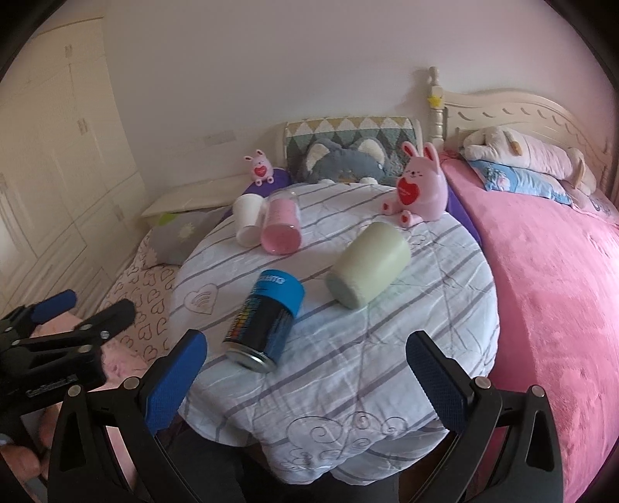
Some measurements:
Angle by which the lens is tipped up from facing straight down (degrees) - 52 deg
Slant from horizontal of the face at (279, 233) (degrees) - 84 deg
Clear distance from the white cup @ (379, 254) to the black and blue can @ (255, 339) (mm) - 29 mm
